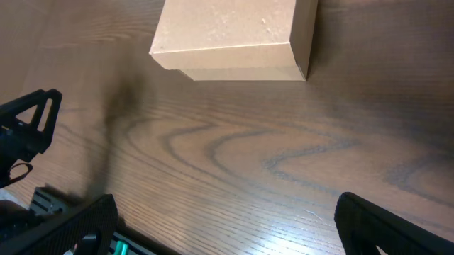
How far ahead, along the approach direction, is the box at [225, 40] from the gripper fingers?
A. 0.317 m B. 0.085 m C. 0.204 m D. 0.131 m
C. 0.204 m
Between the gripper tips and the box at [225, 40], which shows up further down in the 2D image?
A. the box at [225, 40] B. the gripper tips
B. the gripper tips
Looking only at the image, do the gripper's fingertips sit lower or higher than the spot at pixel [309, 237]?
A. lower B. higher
B. higher
